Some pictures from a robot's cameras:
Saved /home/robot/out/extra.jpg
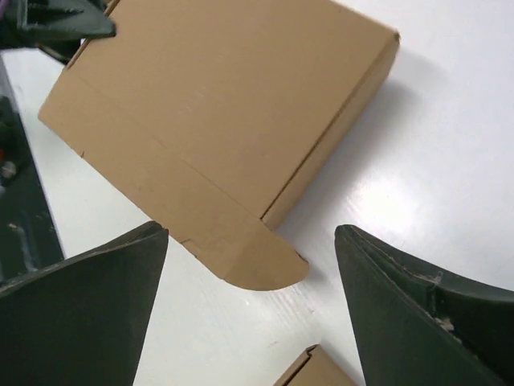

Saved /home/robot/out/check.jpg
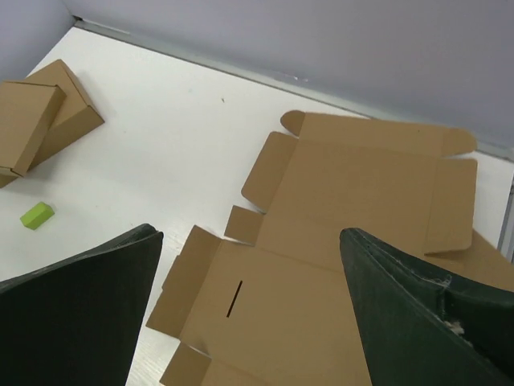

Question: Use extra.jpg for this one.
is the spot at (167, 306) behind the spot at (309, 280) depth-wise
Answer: Yes

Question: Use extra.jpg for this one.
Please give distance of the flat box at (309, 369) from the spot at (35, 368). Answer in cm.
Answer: 23.4

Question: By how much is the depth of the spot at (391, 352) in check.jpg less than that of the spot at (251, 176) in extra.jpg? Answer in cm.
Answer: 15.7

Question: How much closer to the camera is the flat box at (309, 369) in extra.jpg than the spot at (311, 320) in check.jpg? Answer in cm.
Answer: 21.4

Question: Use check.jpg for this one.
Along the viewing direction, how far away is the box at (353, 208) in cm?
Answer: 54.1

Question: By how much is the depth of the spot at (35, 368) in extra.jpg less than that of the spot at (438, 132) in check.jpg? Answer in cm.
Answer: 49.3

